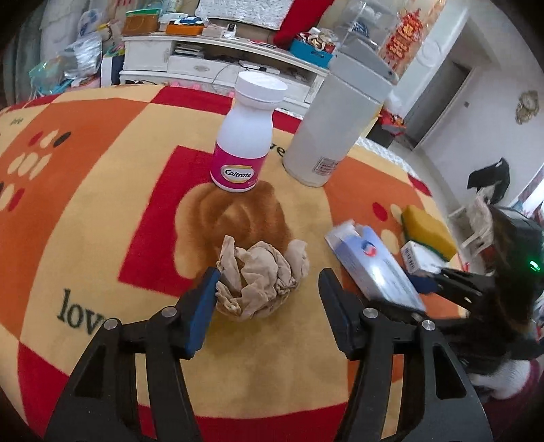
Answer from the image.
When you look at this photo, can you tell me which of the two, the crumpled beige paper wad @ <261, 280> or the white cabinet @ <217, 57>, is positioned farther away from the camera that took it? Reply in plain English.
The white cabinet is deeper.
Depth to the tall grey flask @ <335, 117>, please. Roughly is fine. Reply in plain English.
Close to 18 centimeters.
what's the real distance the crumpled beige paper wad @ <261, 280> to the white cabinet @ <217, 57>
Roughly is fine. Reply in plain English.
Roughly 172 centimeters in a straight line.
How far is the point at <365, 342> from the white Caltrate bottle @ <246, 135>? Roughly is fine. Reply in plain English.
About 16 centimeters apart.
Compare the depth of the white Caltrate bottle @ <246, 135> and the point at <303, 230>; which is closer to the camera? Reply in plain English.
That would be the white Caltrate bottle @ <246, 135>.
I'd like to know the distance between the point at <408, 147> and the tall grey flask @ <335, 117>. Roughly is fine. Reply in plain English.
Close to 346 centimeters.
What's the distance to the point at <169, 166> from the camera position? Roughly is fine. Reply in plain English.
19 centimeters, roughly.
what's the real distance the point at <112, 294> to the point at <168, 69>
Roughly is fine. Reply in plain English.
Straight line: 168 centimeters.
